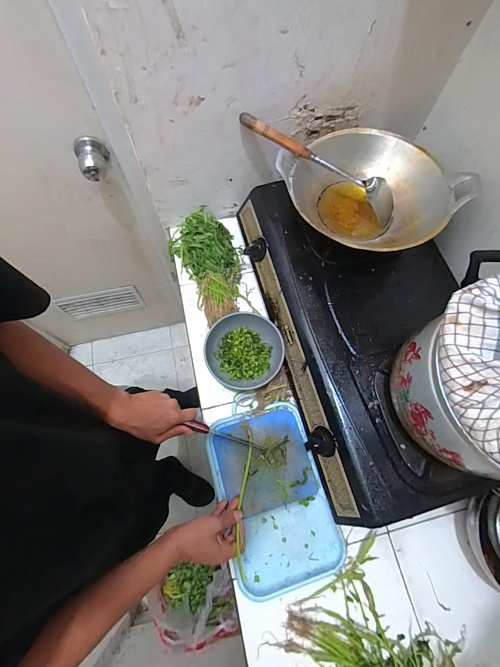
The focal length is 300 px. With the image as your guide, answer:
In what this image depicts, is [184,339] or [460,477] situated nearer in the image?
[460,477]

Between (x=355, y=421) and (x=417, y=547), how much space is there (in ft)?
0.915

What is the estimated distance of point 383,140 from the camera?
1.963ft

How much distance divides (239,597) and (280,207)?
74.0 centimetres

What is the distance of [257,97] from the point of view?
20.74 inches

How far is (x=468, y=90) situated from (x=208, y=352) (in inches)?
28.95

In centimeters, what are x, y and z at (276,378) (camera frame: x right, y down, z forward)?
(5.7, 9.5, 63.3)

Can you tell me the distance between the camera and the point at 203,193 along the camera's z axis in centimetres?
69.3

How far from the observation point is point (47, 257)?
89.6 centimetres

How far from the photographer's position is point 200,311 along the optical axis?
28.01 inches

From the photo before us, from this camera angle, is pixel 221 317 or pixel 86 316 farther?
pixel 86 316

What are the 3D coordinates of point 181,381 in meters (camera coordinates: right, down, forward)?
(-0.326, 0.226, 1.408)

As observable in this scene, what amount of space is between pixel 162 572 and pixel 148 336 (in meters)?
1.170

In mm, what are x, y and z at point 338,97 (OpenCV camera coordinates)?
(166, -443, 559)

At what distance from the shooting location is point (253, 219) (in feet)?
2.272

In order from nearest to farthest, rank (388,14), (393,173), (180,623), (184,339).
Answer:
(388,14) < (393,173) < (180,623) < (184,339)

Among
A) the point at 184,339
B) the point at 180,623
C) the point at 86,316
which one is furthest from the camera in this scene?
the point at 184,339

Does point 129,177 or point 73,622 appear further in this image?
point 129,177

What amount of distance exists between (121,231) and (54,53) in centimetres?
40.9

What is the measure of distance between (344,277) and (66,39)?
1.913 feet

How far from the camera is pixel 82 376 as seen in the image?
0.438 metres

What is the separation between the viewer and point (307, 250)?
60.5cm

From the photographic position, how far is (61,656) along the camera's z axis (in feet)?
1.043
